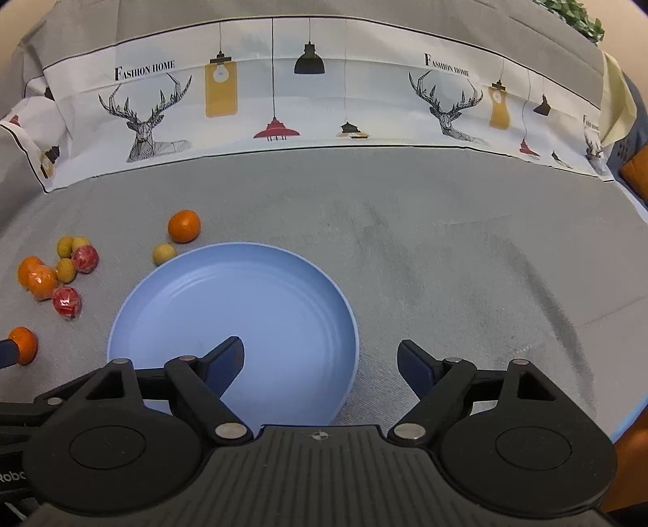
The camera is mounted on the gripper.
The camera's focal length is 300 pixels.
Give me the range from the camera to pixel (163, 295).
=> ~25.2 centimeters
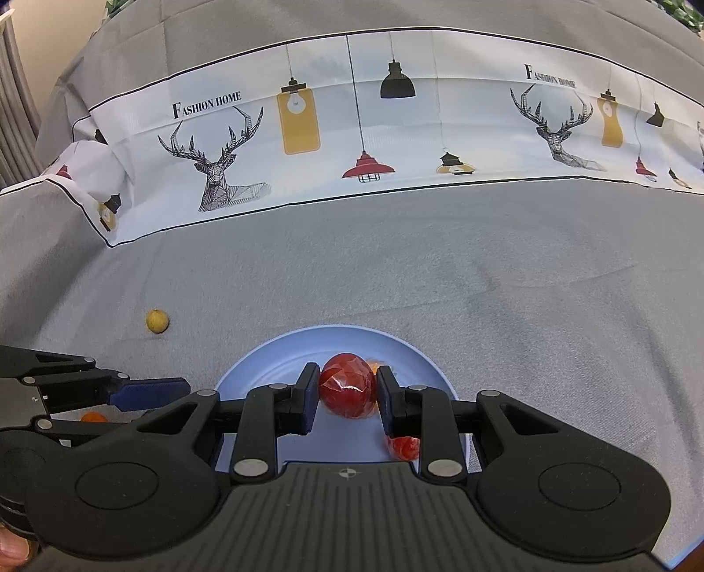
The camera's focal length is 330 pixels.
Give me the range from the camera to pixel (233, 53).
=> ~41.6 centimeters
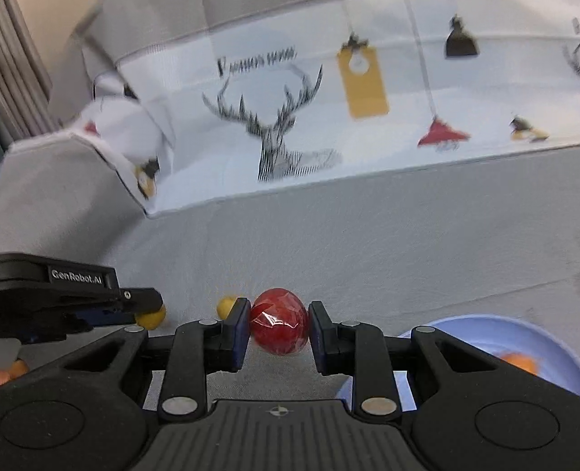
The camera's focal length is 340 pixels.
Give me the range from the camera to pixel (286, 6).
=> ~43.5 centimeters
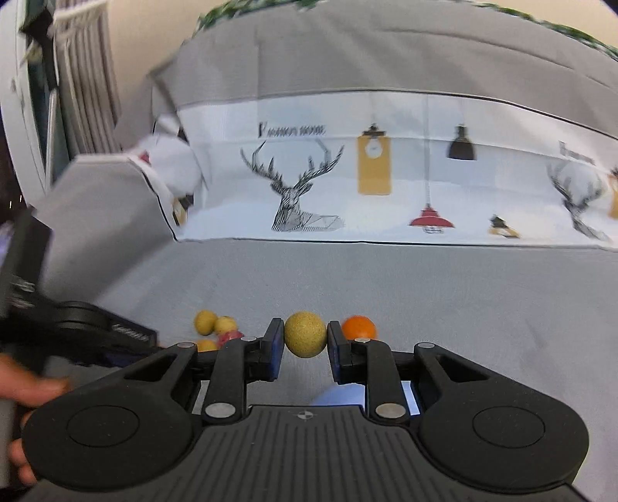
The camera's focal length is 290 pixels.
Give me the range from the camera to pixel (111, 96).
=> ~71.3 centimeters
